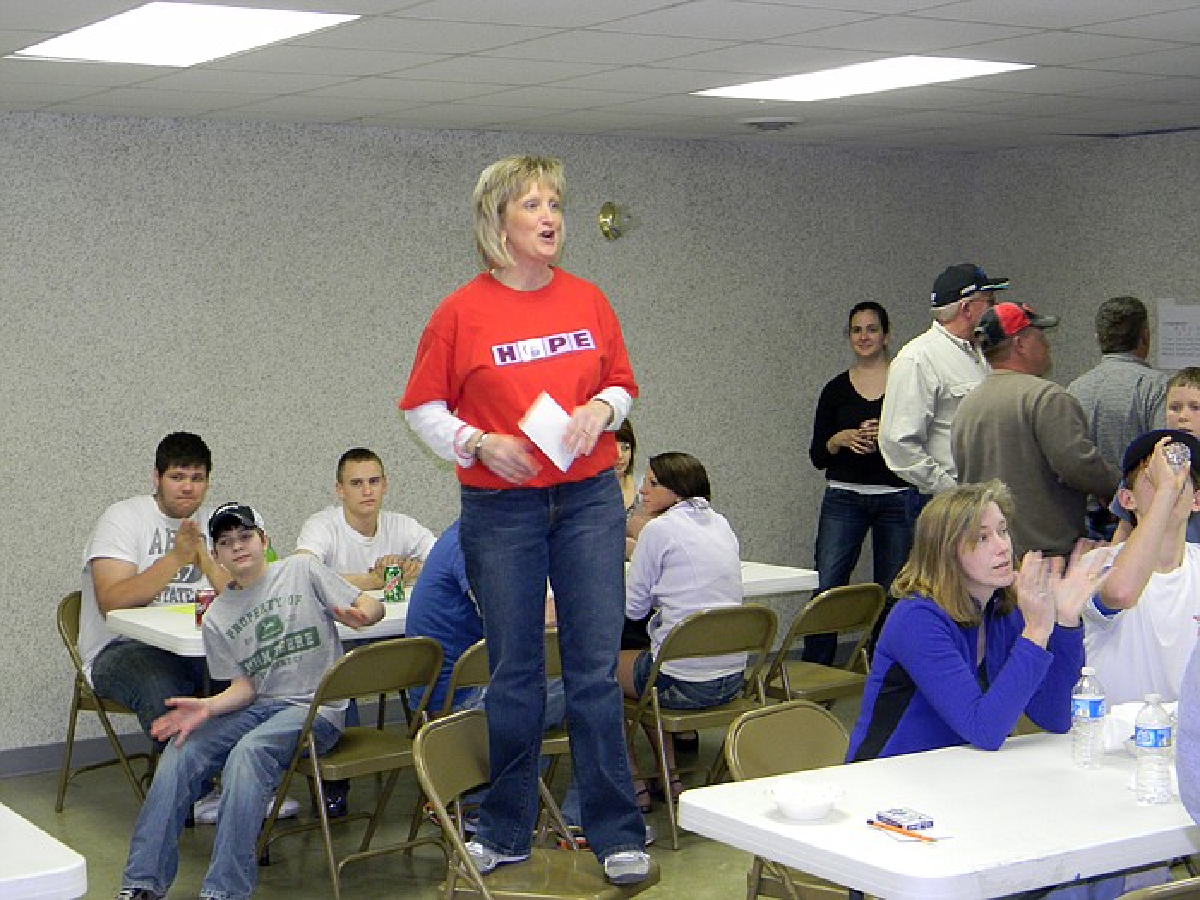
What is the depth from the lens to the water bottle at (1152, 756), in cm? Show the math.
Edges: (1152, 694), (1152, 803)
True span across the view ≈ 18.7 cm
Apparent span = 803 - 694 = 109 px
Focal length ≈ 1690 px
Depth = focal length * true span / apparent span = 1690 * 18.7 / 109 = 289.9 cm
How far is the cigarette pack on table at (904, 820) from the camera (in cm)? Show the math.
Edges: (876, 812), (933, 824)
True span across the view ≈ 9.3 cm
Apparent span = sqrt((933 - 876)^2 + (824 - 812)^2) = 58 px
Depth = focal length * true span / apparent span = 1690 * 9.3 / 58 = 271.0 cm
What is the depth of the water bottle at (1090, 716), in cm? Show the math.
Edges: (1089, 666), (1086, 767)
True span across the view ≈ 18.6 cm
Apparent span = sqrt((1089 - 1086)^2 + (767 - 666)^2) = 101 px
Depth = focal length * true span / apparent span = 1690 * 18.6 / 101 = 311.2 cm
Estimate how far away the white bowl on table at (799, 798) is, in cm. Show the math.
Edges: (770, 796), (837, 801)
True span across the view ≈ 11.0 cm
Apparent span = sqrt((837 - 770)^2 + (801 - 796)^2) = 67 px
Depth = focal length * true span / apparent span = 1690 * 11.0 / 67 = 277.5 cm
